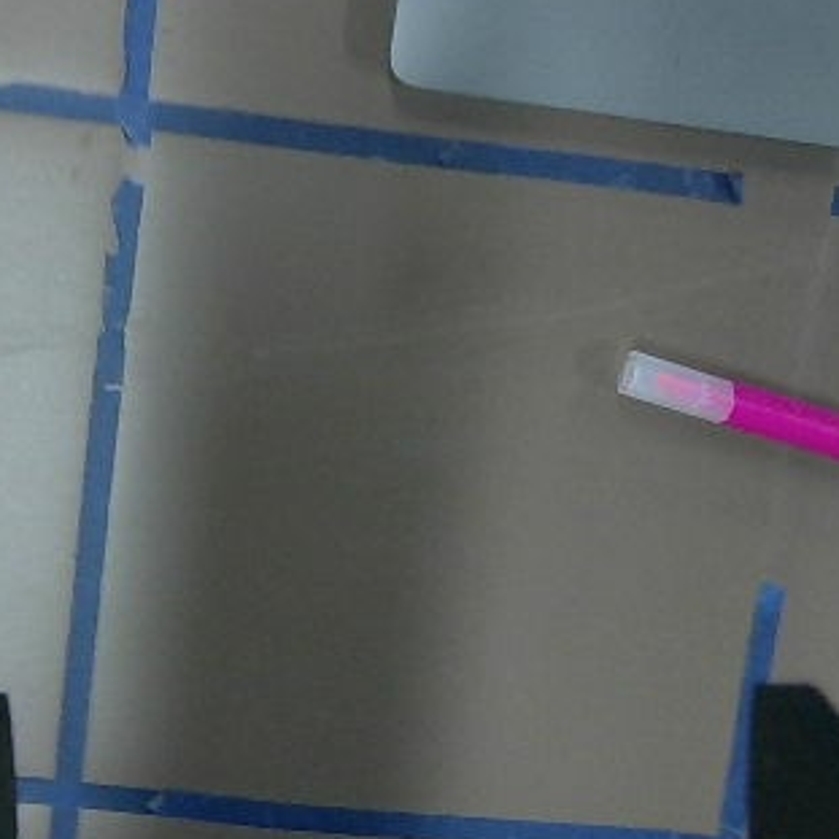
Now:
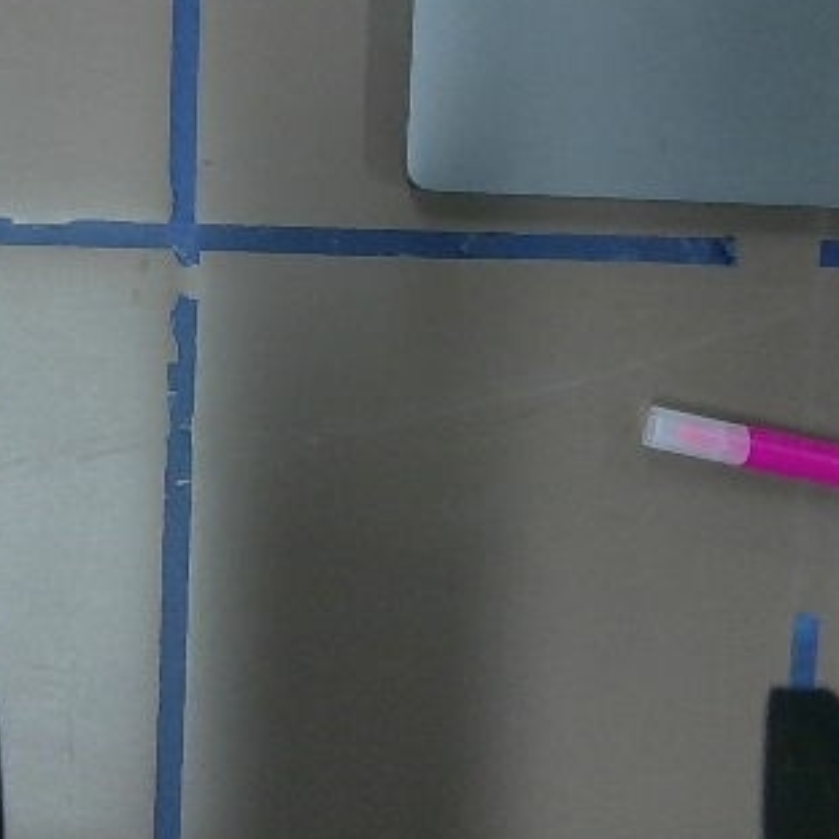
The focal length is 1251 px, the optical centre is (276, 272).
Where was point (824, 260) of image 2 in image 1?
[836, 208]
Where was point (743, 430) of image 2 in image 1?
[727, 385]
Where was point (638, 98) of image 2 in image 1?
[656, 6]
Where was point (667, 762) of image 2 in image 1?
[606, 727]
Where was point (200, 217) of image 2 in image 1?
[155, 92]
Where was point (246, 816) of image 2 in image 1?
[158, 749]
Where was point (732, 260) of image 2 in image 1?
[737, 198]
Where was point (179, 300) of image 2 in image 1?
[123, 185]
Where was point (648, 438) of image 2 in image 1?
[624, 385]
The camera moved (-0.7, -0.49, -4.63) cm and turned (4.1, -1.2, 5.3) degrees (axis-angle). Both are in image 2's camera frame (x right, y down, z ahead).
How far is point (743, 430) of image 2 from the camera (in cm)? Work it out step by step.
In image 1: (727, 385)
Lens distortion: small
With the camera's turn undone = (727, 385) rotated by (-4.1, 1.2, -5.3) degrees = (773, 433)
Parallax in x = 773 - 743 = 30 px
Pixels from centre = 773 - 276 = 497 px
Depth = (focal length * move right - pixels from centre * move ahead) / parallax = (1251 * (-0.7) - 497 * (-4.63)) / 30 = (-875.7 - (-2301.11)) / 30 = 1425.41 / 30 = 47.5 cm
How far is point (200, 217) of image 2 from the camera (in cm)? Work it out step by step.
In image 1: (155, 92)
Lens distortion: small
With the camera's turn undone = (155, 92) rotated by (-4.1, 1.2, -5.3) degrees = (170, 193)
Parallax in x = 170 - 200 = -30 px
Pixels from centre = 170 - 276 = -106 px
Depth = (focal length * move right - pixels from centre * move ahead) / parallax = (1251 * (-0.7) - (-106) * (-4.63)) / (-30) = (-875.7 - 490.78) / (-30) = -1366.48 / (-30) = 45.5 cm
